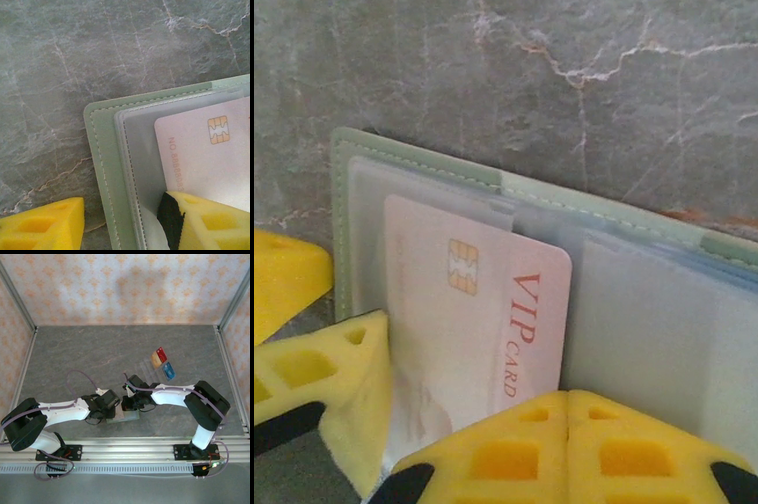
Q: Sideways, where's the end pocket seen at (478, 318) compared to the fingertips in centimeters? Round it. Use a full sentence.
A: The left/right displacement of the end pocket seen at (478, 318) relative to the tool tip is 2 cm to the left.
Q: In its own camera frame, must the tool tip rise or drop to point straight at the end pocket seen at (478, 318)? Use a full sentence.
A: For the jaws to point directly at the end pocket seen at (478, 318), the camera frame direction is up.
